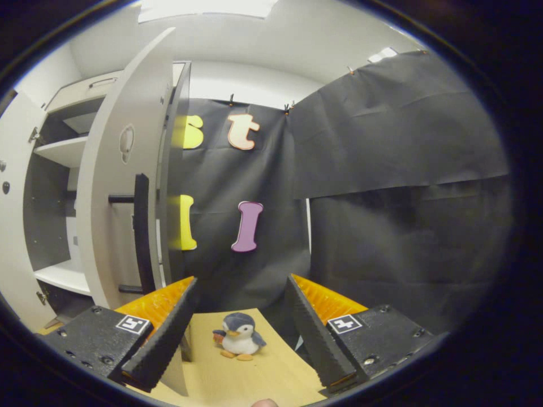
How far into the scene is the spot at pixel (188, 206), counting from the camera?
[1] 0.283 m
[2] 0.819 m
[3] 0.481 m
[2]
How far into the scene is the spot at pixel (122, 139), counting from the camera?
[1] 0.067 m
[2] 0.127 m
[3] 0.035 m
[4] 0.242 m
[2]
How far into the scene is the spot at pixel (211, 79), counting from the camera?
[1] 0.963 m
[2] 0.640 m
[1]
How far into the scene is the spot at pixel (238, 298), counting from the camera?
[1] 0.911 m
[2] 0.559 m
[1]
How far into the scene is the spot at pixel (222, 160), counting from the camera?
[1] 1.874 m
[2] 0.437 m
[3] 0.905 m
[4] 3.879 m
[3]
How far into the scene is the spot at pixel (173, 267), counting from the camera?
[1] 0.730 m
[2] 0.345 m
[2]
